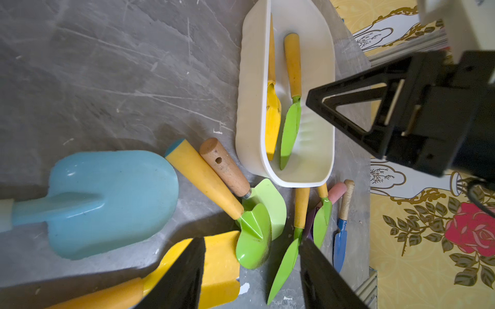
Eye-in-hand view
To bring the green blade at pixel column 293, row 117 within the gripper's grasp, should the gripper travel toward the camera image's left side? Format: JSON
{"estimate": "no"}
Scanning upward from the bottom edge of the image, which of the yellow shovel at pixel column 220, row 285 or the green blade do you hit first? Format: JSON
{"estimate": "the yellow shovel"}
